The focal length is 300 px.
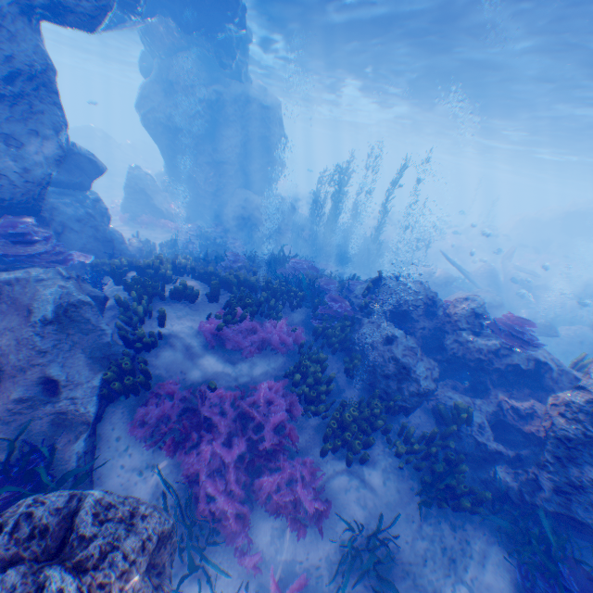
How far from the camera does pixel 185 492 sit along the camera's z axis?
224 inches

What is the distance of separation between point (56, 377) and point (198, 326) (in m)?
3.01

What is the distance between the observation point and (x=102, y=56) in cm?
3778

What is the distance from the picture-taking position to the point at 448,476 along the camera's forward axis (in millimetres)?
6051

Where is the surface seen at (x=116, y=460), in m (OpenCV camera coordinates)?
(-3.37, 3.07, 5.54)

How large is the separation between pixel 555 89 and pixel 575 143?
1374 centimetres

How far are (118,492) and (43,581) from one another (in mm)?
3169

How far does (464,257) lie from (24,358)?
124 feet

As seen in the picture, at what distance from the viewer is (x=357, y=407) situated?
693 cm

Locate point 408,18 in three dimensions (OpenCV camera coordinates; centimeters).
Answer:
(491, -1224, 1303)

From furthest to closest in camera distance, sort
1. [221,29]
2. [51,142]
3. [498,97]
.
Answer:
1. [498,97]
2. [221,29]
3. [51,142]

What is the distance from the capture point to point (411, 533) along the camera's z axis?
19.2 feet

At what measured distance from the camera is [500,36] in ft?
41.9

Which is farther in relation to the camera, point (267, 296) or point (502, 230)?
point (502, 230)

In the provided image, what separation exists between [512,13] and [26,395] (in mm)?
18792

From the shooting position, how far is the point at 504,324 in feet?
27.6

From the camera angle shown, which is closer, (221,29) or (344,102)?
(221,29)

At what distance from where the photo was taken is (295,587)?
5.06m

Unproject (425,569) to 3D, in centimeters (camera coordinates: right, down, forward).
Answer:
(241, 508, 552)

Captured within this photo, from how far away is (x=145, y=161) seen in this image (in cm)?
4209

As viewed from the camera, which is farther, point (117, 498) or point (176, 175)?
point (176, 175)

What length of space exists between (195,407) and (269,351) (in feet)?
8.48

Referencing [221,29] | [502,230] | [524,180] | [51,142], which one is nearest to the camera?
[51,142]
